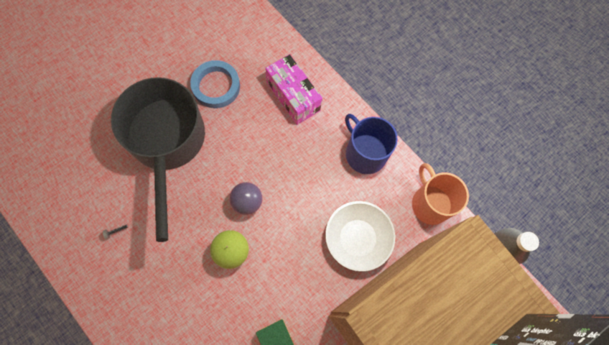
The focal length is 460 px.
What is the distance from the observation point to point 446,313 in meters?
0.637

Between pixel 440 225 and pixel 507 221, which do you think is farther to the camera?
pixel 507 221

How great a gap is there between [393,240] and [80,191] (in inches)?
25.59

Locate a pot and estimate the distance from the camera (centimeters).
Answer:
(159,130), 99.5 centimeters

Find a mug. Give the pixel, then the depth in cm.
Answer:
[370,144], 100.3 cm

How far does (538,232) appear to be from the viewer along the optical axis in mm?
1584

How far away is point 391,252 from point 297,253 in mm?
187

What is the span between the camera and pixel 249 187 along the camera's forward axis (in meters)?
0.907

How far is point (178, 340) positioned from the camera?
34.60 inches

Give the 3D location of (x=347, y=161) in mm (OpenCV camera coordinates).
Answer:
(92, -24, 994)

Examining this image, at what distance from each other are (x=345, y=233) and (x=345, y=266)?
7.8 cm

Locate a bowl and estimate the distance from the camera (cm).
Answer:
(360,236), 94.4 cm

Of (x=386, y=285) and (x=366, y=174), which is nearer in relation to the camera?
(x=386, y=285)

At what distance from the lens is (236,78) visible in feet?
3.329

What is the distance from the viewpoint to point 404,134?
5.482ft

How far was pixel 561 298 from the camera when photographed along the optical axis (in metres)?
1.522

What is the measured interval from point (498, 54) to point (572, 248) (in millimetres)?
763

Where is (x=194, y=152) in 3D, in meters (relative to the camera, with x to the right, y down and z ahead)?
(-0.230, -0.043, 0.963)

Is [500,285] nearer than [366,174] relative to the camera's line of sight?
Yes

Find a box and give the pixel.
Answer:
[293, 89]

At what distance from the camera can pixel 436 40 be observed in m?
1.788
